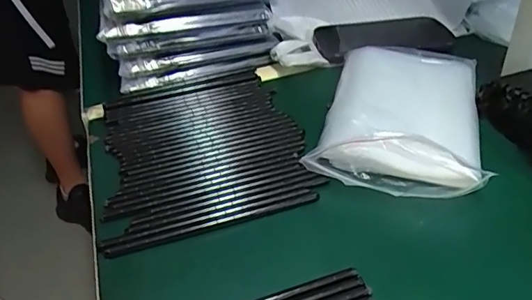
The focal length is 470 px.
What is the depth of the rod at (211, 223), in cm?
37.9
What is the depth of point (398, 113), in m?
0.42
